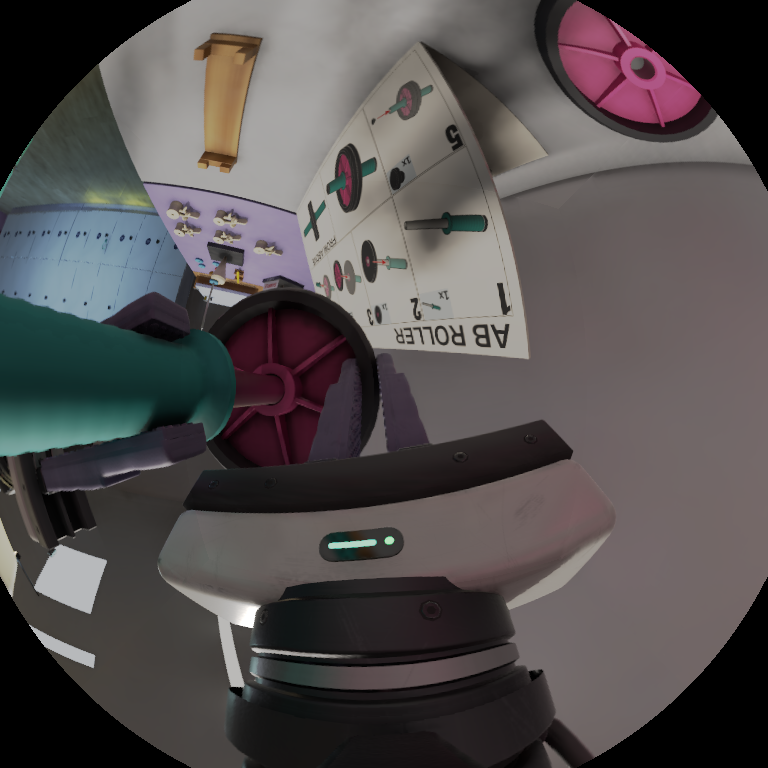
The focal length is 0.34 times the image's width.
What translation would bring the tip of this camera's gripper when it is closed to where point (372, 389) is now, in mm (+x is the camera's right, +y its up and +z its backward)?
(3, -15, 13)

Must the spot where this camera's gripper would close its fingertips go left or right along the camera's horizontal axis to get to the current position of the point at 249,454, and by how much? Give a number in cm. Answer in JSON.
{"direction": "left", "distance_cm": 11.1}

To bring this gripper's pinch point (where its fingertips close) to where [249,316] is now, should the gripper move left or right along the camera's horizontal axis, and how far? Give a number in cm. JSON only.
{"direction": "left", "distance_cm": 11.0}

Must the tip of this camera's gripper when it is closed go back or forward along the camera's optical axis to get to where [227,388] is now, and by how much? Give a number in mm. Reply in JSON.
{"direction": "back", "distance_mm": 119}

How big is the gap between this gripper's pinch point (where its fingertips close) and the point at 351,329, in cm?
3.6

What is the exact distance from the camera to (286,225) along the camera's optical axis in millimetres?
502

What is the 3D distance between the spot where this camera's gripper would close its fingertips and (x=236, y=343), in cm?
12.8

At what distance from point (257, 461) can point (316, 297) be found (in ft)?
0.503

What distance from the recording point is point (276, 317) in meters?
0.215

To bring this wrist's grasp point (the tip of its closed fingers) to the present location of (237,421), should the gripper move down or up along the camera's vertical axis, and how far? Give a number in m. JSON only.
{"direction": "down", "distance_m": 0.044}

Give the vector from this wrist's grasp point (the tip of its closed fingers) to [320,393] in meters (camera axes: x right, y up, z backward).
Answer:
(-0.042, -0.019, -0.007)

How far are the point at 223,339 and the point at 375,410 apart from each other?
15.4 centimetres

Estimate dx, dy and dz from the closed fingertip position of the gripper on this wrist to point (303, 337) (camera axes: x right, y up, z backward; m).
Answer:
(-0.058, 0.029, -0.008)

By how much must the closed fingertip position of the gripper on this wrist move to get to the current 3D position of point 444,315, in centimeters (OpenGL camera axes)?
(6.5, 4.9, -1.1)

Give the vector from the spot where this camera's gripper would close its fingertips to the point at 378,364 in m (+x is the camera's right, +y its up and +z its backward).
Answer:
(0.008, 0.002, 0.026)

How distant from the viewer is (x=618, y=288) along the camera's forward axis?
16.6 centimetres

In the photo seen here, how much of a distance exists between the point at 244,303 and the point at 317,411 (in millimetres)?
114

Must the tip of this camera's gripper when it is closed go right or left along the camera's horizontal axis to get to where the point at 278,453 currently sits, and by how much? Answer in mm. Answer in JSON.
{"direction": "left", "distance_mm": 81}

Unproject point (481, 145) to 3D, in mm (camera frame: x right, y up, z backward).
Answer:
(116, 284, -199)

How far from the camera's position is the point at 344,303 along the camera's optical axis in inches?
15.26
